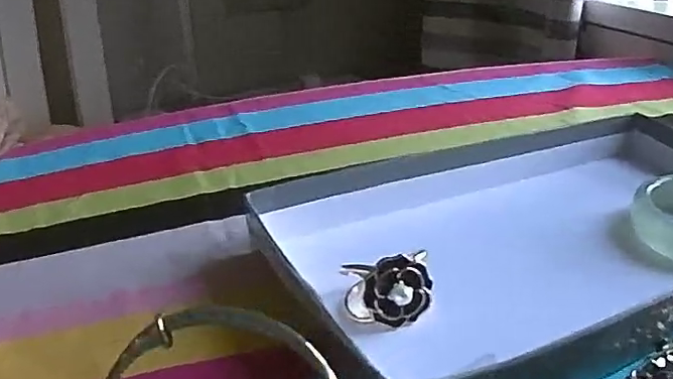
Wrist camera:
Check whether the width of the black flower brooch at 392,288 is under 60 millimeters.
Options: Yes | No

Yes

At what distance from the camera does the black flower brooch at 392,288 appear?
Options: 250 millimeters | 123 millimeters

250 millimeters

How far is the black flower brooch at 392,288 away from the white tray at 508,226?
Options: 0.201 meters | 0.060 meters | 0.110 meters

0.110 meters

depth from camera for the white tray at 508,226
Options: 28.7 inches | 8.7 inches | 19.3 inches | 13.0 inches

13.0 inches

